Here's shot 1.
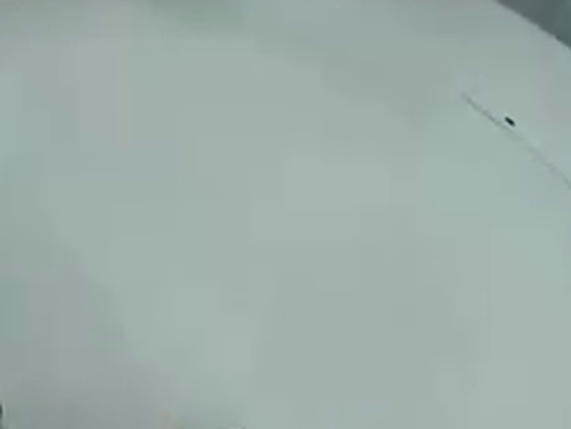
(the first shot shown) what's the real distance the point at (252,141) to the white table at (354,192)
approximately 6.2 cm
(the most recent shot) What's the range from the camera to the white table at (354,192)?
approximately 22.5 cm
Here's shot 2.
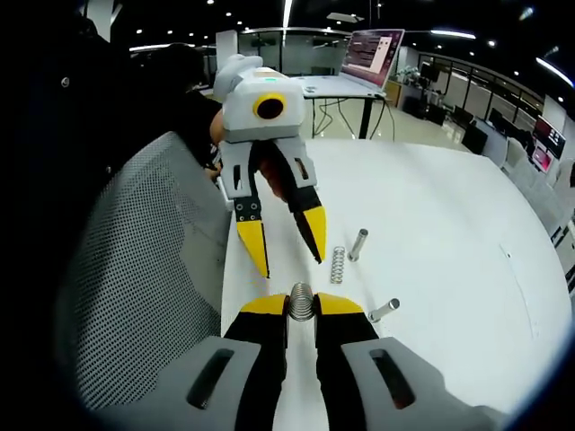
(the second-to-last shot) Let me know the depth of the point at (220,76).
approximately 28.5 cm
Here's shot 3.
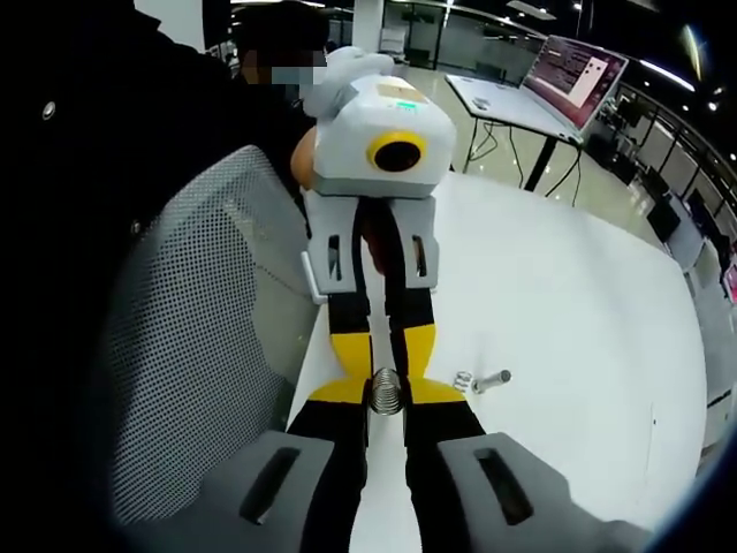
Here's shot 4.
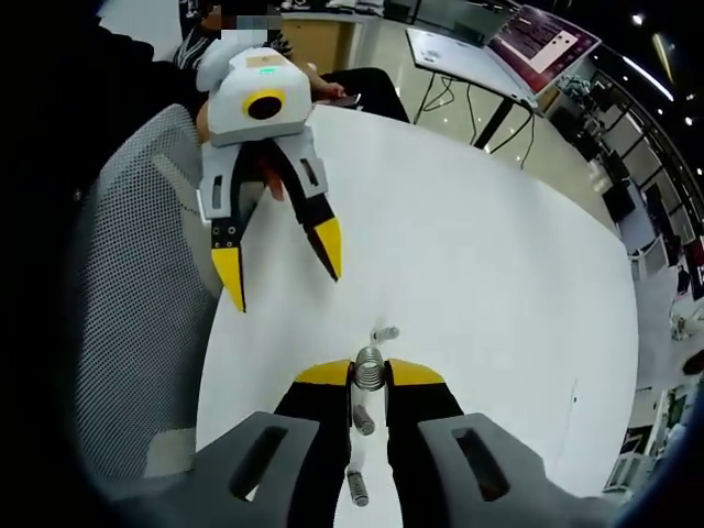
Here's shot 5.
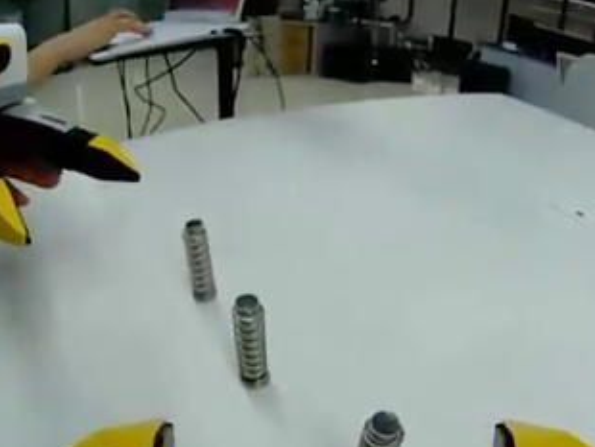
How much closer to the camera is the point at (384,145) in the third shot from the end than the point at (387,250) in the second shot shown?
16.8 cm
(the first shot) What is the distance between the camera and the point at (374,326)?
approximately 17.0 cm
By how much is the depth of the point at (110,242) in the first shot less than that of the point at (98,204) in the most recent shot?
23.2 cm
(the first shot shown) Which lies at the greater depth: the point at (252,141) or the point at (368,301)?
the point at (252,141)
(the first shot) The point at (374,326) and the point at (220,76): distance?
approximately 19.8 cm
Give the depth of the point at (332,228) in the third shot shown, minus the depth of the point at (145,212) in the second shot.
-3.3 cm
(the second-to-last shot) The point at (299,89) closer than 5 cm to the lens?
no
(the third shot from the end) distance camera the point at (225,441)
approximately 15.1 cm
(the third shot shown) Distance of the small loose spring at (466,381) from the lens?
approximately 22.3 cm
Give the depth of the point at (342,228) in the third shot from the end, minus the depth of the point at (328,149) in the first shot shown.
-11.0 cm
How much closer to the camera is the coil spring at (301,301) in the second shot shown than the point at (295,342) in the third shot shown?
14.4 cm
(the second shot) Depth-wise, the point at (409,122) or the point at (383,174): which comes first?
the point at (383,174)
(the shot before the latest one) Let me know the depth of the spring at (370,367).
approximately 11.1 cm
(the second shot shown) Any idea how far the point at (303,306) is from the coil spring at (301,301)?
approximately 0.4 cm
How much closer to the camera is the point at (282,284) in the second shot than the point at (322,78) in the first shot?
7.5 cm
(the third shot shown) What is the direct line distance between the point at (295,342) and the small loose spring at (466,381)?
approximately 19.0 cm
